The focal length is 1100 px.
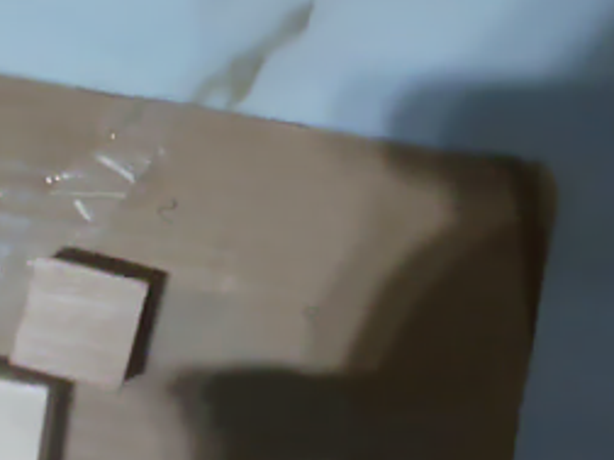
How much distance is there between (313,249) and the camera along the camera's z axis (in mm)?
318

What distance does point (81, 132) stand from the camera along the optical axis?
0.312 meters

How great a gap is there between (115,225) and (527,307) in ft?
0.393

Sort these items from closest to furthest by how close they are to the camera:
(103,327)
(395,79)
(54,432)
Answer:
(103,327)
(54,432)
(395,79)

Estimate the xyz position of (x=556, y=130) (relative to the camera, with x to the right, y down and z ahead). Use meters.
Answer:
(0.071, -0.029, 0.332)

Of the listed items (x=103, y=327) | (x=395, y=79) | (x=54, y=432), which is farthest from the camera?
(x=395, y=79)

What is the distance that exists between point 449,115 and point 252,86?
58mm

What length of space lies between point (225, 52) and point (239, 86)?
0.035ft

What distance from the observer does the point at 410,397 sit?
0.319 m

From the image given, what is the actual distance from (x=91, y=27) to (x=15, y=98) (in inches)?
1.18

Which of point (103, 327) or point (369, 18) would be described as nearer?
point (103, 327)

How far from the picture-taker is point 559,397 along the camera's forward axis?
328 mm

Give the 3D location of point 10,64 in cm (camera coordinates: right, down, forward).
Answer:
(-8.5, -4.8, 31.3)

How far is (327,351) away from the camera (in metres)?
0.317

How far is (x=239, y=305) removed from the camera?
31.5cm

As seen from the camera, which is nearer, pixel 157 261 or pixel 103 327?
pixel 103 327

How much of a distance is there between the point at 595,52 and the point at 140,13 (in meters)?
0.132

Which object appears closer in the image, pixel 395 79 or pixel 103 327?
pixel 103 327

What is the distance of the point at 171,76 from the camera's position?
319mm

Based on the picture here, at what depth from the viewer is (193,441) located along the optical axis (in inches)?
12.24

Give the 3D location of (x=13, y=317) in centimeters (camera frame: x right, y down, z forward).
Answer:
(-8.4, 2.5, 30.7)

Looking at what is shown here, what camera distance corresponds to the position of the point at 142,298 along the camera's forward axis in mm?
281

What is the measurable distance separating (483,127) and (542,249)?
0.039 m
